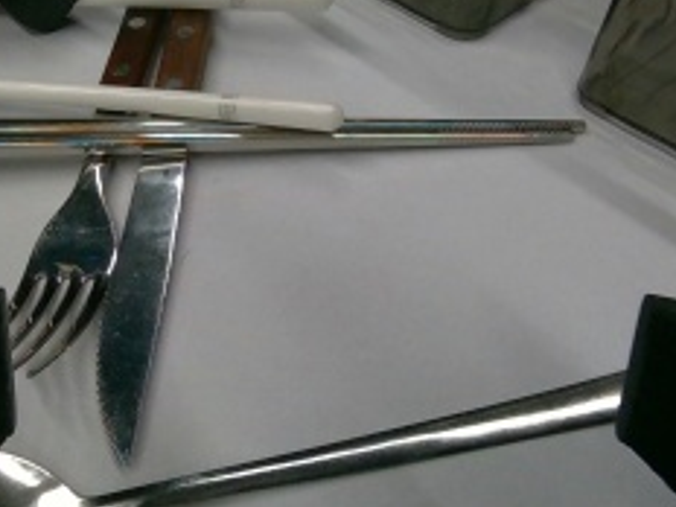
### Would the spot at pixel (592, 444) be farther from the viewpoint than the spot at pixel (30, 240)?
no

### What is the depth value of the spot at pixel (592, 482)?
roughly 13.7 centimeters

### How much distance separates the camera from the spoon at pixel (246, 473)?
roughly 13.2 centimeters

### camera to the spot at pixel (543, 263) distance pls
roughly 17.1 centimeters

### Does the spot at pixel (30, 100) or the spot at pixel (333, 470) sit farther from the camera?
the spot at pixel (30, 100)

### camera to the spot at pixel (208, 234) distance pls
roughly 17.1 centimeters

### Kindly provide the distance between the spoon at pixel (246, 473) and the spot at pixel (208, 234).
roughly 6.7 centimeters

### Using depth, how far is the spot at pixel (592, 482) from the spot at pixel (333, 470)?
roughly 5.3 centimeters

